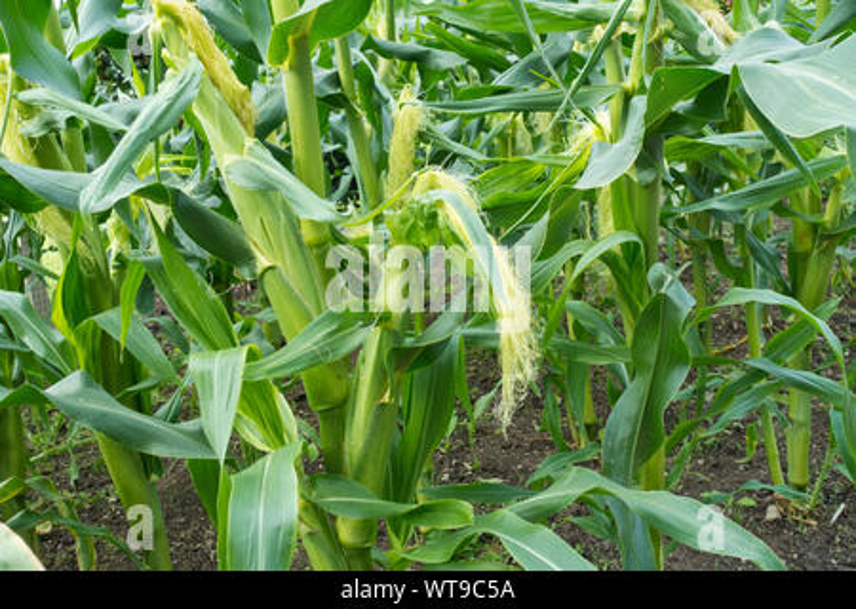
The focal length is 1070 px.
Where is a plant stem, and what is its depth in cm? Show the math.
Pixel: (756, 353)
Opposite edges: (740, 225), (777, 484)
Span in the image = √((777 − 740)² + (484 − 225)²) = 262 px
Actual span ≈ 31.7 cm
Distance from the camera = focal length × actual span / span in the image = 1070 × 31.7 / 262 = 129.5 cm
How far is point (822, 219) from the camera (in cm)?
116.9
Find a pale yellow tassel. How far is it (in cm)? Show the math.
Pixel: (501, 301)
Opposite edges: (447, 174), (525, 391)
Span in the image = √((525 − 447)² + (391 − 174)²) = 231 px
Actual span ≈ 15.6 cm
Distance from the camera = focal length × actual span / span in the image = 1070 × 15.6 / 231 = 72.3 cm
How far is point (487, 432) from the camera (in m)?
1.637
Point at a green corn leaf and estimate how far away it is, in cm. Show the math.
Pixel: (657, 516)
Opposite edges: (514, 505), (782, 564)
Span in the image = √((782 − 514)² + (564 − 505)²) = 274 px
Actual span ≈ 19.0 cm
Distance from the camera = focal length × actual span / span in the image = 1070 × 19.0 / 274 = 74.2 cm
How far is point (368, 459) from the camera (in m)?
0.845
